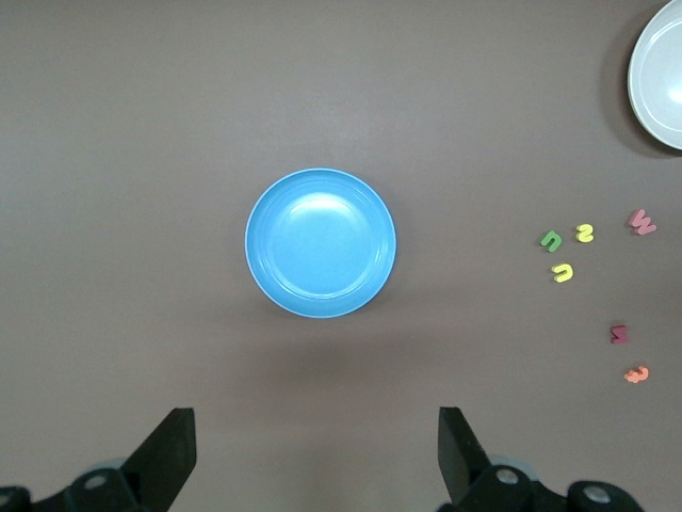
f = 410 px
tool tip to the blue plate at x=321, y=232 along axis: 40 cm
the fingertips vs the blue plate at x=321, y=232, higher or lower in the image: lower
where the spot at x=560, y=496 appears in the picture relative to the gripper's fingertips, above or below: below
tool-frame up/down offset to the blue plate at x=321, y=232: 7 cm up
